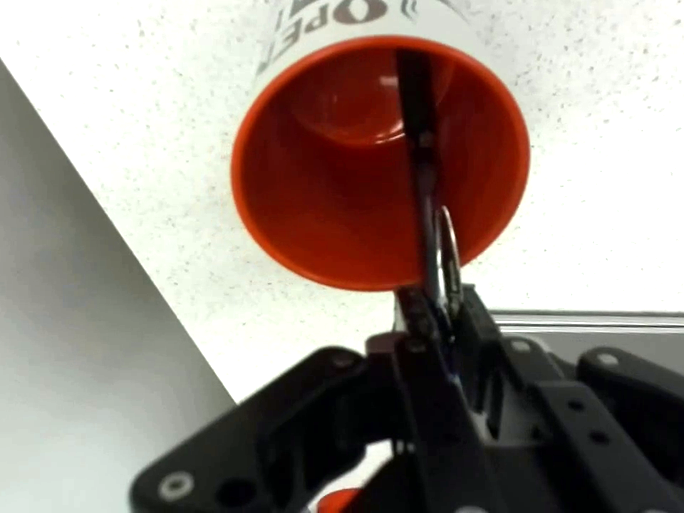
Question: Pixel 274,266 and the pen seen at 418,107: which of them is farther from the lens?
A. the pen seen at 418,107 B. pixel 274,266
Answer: B

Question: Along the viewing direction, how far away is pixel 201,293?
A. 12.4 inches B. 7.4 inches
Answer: A

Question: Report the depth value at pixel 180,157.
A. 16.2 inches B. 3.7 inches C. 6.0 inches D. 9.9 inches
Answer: D

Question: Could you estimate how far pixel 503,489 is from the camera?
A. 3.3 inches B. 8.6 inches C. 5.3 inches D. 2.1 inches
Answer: A

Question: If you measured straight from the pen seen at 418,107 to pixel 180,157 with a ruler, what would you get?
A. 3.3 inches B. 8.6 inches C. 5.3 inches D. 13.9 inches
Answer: C

